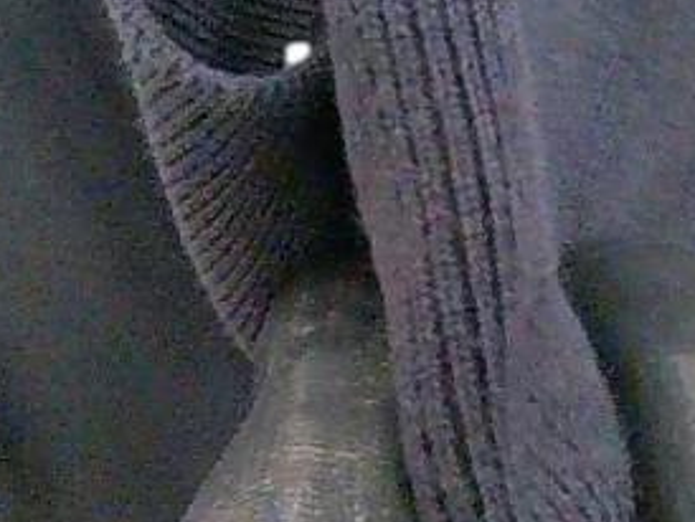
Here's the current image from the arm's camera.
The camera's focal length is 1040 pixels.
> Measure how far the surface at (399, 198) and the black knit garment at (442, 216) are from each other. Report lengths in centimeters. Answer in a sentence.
The straight-line distance between the surface at (399, 198) and the black knit garment at (442, 216) is 0.3 centimeters.
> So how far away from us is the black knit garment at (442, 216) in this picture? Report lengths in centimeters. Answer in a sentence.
From the viewpoint of this photo, the black knit garment at (442, 216) is 6.0 centimeters away.
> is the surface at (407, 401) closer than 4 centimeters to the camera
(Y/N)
N
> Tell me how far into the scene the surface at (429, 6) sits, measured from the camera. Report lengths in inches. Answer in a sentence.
The surface at (429, 6) appears at a camera distance of 2.4 inches.
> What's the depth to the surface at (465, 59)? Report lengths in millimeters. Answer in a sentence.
Looking through the camera, the surface at (465, 59) is about 60 millimeters away.
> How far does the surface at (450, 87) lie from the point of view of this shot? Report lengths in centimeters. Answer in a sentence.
The surface at (450, 87) is at a depth of 6.0 centimeters.
